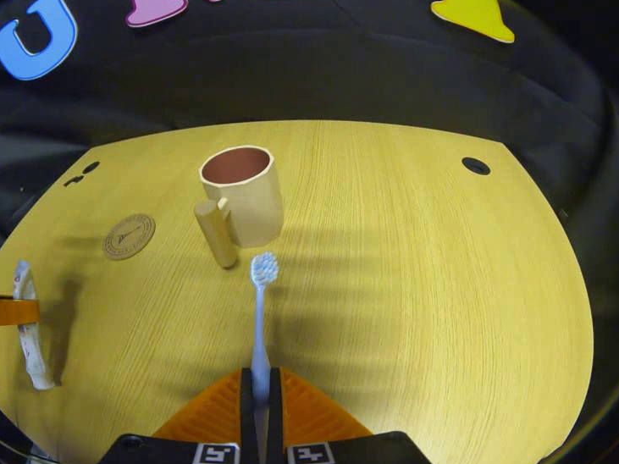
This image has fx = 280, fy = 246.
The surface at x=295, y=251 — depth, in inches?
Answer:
12.0 in
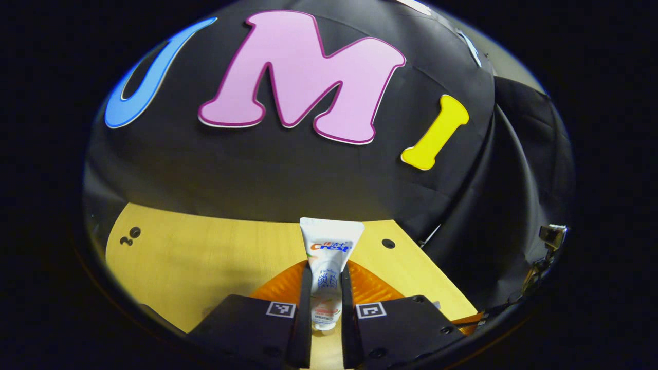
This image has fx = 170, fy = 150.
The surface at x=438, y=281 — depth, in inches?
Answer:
13.2 in
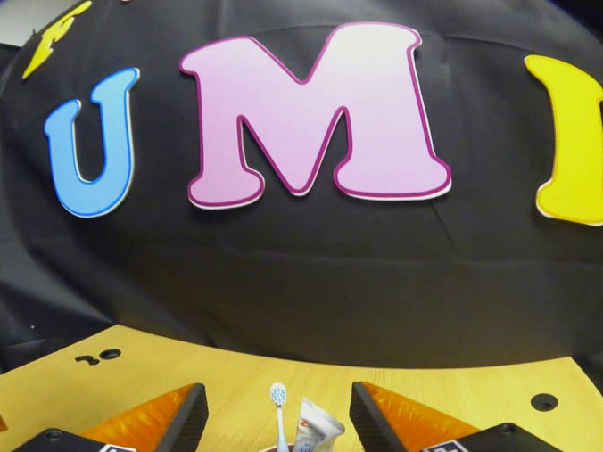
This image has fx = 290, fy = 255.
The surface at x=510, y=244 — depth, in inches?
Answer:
12.8 in
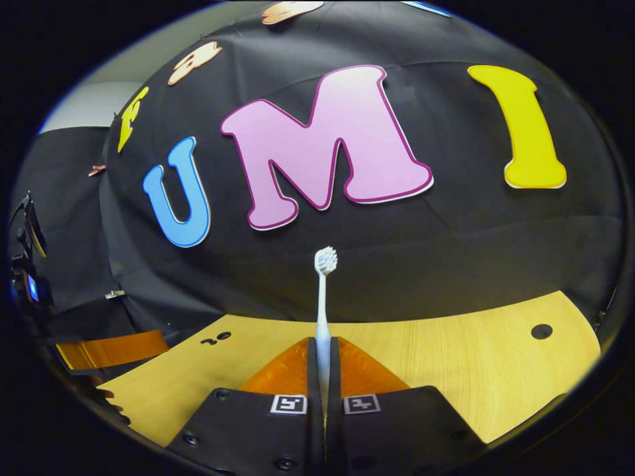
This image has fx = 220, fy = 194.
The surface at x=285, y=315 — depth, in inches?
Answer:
23.8 in
